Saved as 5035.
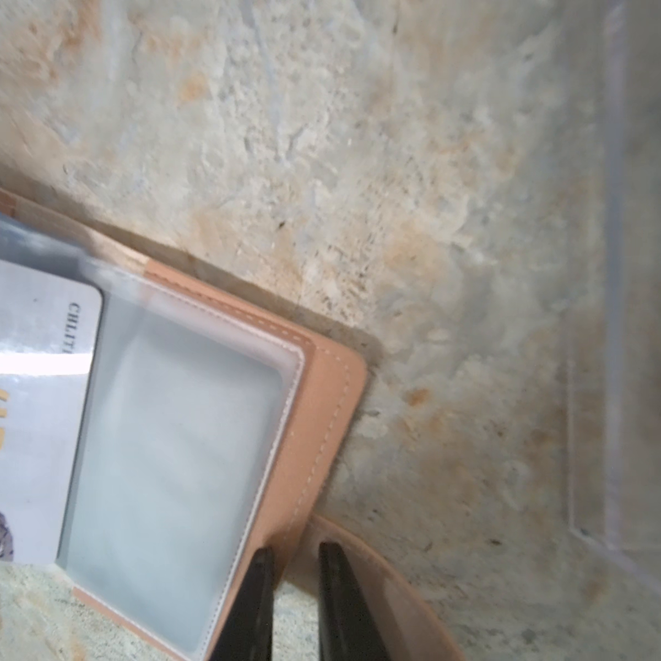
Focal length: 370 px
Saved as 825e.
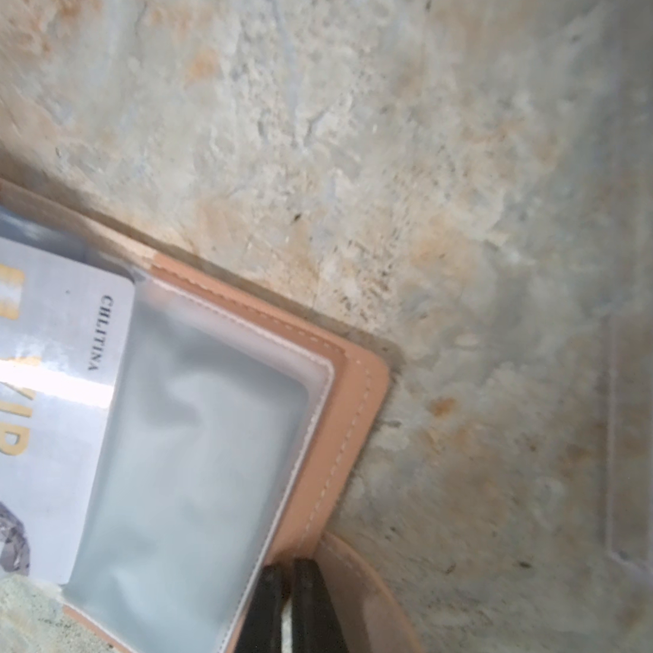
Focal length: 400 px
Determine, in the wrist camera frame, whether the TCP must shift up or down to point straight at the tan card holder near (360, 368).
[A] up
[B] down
A
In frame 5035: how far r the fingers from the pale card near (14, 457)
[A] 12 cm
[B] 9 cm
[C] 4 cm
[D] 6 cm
B
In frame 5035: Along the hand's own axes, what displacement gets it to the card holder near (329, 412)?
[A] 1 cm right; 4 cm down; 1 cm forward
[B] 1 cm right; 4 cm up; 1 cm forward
B
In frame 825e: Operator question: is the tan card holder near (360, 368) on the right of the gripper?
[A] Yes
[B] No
A
